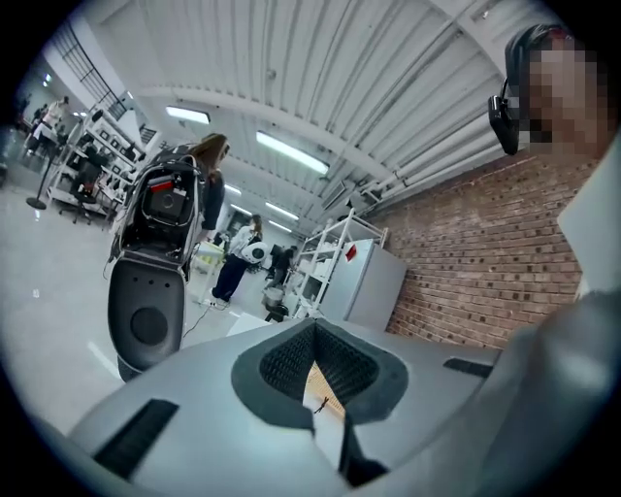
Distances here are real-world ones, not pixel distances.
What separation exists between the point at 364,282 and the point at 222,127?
3816 millimetres

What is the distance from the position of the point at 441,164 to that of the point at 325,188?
2.532m

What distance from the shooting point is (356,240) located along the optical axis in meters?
2.348

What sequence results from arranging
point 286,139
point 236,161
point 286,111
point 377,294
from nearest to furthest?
point 377,294, point 286,111, point 286,139, point 236,161

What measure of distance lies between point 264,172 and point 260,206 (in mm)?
1337

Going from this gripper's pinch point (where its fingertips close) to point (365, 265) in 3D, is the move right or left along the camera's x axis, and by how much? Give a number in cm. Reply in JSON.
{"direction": "right", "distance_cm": 44.1}

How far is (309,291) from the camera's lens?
2.301m

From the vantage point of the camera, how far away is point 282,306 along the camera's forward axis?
259.6cm

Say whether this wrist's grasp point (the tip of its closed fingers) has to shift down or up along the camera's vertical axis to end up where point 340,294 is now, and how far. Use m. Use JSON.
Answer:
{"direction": "down", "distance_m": 0.405}

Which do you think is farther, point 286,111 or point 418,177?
point 286,111

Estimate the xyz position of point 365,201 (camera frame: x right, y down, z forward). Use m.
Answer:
(0.949, -0.823, 2.530)

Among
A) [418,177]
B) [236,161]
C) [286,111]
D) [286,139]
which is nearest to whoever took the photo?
[418,177]

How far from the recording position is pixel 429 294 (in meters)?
1.075

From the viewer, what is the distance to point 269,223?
16.221ft

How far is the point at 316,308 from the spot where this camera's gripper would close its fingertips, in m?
1.650

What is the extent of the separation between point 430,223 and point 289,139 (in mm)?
2508

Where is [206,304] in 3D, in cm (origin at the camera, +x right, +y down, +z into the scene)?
(-155.4, 84.2, 177.3)

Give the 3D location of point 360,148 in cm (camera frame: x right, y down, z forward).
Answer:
(70.1, -146.6, 188.9)

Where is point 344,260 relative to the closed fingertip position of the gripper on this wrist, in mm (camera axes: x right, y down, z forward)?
(334, 100, 1446)

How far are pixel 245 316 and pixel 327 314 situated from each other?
961 mm

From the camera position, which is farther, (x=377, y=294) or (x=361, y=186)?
(x=361, y=186)

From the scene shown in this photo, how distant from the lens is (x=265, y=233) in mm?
4929

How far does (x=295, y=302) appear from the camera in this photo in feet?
8.193

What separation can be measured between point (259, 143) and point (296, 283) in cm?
309.5

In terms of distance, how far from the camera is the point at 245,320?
56.9cm

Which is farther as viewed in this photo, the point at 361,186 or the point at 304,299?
the point at 361,186

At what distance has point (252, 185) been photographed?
4.438 m
